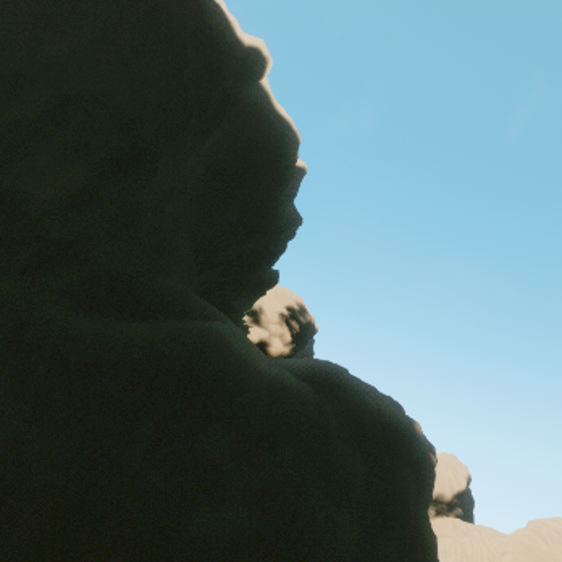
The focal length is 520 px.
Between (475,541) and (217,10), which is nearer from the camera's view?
(217,10)

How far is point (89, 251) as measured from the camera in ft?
95.6

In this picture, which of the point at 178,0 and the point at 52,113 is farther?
the point at 178,0

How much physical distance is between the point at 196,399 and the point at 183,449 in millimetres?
2373

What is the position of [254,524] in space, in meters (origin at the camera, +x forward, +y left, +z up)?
(22.39, 1.00, -10.33)

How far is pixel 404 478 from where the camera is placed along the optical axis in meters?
27.1

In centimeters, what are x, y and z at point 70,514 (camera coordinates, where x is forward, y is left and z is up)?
(2105, 790, -893)

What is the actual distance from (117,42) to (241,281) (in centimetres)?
1802

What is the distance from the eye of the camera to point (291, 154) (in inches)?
1614

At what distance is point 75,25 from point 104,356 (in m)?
15.4

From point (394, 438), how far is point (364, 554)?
717cm

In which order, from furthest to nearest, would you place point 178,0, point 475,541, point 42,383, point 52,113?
1. point 475,541
2. point 178,0
3. point 52,113
4. point 42,383

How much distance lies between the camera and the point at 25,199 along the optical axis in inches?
1097

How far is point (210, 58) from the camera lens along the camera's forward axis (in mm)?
32064

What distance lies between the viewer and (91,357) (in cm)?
2495

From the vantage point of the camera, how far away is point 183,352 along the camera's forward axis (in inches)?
1072

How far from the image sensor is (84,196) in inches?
1100

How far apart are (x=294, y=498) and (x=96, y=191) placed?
18065mm

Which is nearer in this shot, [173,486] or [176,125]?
[173,486]

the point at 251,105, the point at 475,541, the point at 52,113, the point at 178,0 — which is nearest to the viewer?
the point at 52,113

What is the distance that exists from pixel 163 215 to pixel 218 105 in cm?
918

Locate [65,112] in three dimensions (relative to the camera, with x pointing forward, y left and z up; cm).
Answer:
(2629, 1016, 814)

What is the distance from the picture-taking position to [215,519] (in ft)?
75.0
